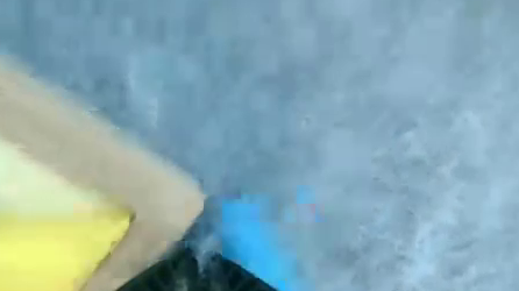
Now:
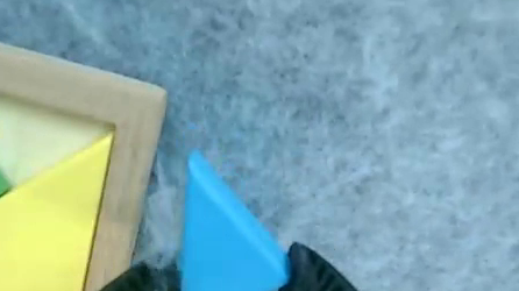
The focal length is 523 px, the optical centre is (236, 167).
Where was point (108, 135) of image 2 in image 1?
[125, 219]
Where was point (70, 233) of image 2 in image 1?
out of view
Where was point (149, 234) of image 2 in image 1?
out of view
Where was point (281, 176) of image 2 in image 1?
out of view
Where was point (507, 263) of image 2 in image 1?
out of view
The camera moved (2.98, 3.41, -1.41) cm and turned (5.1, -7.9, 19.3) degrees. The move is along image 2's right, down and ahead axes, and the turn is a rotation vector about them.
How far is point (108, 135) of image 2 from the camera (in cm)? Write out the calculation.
Match in image 1: (125, 219)
Lens distortion: small
Corrected for the turn = (125, 219) rotated by (-5.1, 7.9, -19.3) degrees = (227, 286)
Parallax in y = 286 - 135 = 151 px
Pixels from centre = 286 - 167 = 119 px
Depth = (focal length * move down - pixels from centre * move ahead) / parallax = (523 * 3.41 - 119 * (-1.41)) / 151 = (1783.43 - (-167.79)) / 151 = 1951.22 / 151 = 12.9 cm
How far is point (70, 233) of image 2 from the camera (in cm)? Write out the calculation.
Match in image 1: out of view, so can't triangulate
Depth ≈ 13.6 cm
